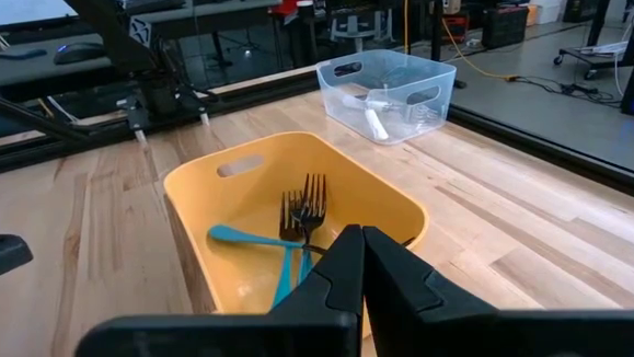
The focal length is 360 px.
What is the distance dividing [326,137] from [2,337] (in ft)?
1.321

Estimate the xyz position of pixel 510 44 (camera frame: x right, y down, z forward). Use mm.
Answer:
(2402, -1662, 4268)

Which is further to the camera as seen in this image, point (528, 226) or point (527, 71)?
point (527, 71)

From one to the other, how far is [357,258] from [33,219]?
48.9 cm

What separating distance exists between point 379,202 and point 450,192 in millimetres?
137

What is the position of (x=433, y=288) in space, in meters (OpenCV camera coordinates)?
(0.022, 0.021, 0.065)

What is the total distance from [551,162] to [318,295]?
1.441ft

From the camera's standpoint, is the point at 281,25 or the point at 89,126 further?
the point at 281,25

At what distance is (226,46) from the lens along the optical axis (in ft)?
16.086

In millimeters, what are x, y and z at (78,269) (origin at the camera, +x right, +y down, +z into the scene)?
(-225, 86, 342)

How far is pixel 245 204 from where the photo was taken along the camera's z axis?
352 millimetres

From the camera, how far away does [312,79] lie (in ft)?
2.465

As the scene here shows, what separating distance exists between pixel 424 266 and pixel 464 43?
5036 mm

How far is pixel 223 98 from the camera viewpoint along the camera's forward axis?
69.7 centimetres

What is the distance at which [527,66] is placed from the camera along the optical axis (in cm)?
350.6

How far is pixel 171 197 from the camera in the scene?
0.293m

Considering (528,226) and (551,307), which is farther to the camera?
(528,226)

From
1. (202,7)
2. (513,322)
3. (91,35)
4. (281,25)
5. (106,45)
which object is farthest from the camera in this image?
(281,25)

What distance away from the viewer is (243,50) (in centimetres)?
478.9

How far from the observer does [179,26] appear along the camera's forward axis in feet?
3.093

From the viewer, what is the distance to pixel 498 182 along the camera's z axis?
0.384 metres

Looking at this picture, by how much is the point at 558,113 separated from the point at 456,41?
224.8cm

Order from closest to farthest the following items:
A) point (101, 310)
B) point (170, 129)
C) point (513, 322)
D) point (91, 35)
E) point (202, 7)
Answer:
point (513, 322), point (101, 310), point (170, 129), point (202, 7), point (91, 35)
